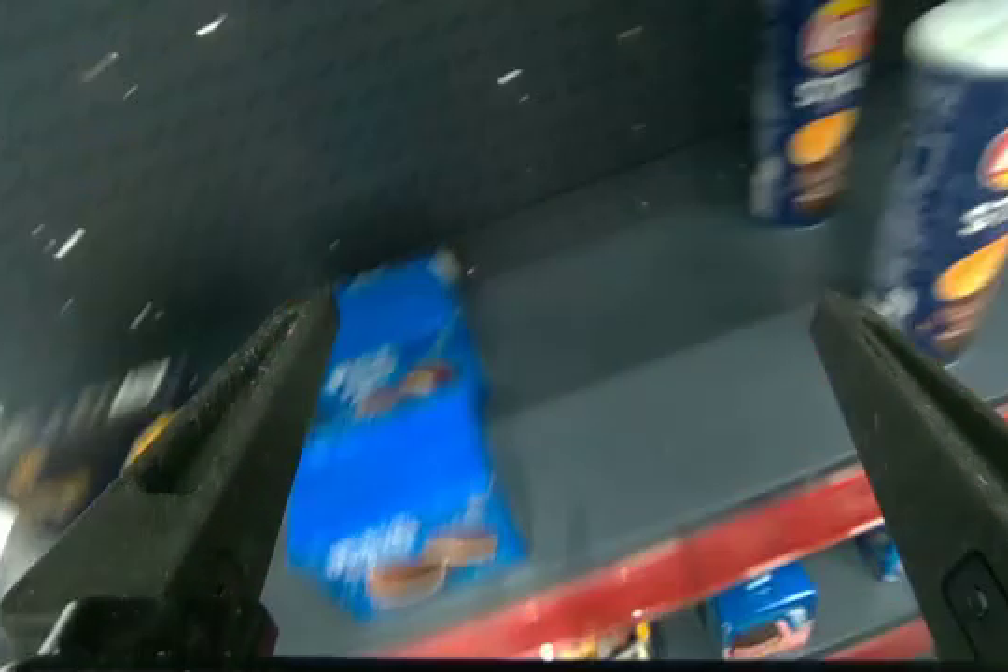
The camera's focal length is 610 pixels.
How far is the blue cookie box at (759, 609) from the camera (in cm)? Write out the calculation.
Actual span ≈ 9.8 cm
Edges: (715, 625), (814, 590)
Span in the image = √((814 - 715)² + (625 - 590)²) = 105 px
Depth = focal length · actual span / span in the image = 610 · 9.8 / 105 = 56.9 cm
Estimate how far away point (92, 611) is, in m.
0.062
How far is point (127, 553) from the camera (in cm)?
6.9
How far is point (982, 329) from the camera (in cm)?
39.4
